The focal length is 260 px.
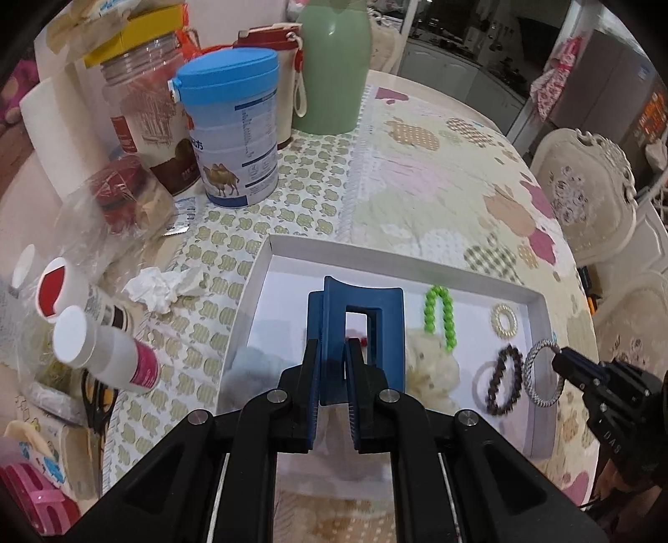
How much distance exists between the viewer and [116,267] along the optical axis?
208 millimetres

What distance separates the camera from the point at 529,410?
0.677ft

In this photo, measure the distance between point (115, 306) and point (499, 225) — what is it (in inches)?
19.82

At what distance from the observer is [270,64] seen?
16.2 cm

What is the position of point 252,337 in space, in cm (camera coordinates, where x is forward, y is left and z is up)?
(21.6, 7.3, -5.1)

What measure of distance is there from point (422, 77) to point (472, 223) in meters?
3.106

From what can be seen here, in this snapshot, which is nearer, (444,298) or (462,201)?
(444,298)

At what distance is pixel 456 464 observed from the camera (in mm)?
53

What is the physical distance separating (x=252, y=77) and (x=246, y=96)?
0.061 feet

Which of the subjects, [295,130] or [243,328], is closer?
[243,328]

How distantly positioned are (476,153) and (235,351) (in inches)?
21.87

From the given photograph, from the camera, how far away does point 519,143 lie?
1.443 m

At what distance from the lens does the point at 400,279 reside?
0.261 metres

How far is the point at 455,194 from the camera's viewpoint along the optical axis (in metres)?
0.349

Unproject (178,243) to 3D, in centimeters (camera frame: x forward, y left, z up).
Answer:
(25.1, 17.6, 4.2)

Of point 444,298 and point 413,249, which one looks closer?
point 444,298

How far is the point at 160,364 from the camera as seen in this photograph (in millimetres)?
190

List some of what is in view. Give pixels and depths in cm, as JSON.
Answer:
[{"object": "cream scrunchie", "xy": [430, 368], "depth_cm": 19.1}, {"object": "white tray", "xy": [401, 257], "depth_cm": 24.0}, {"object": "pale blue scrunchie", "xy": [251, 368], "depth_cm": 17.1}]
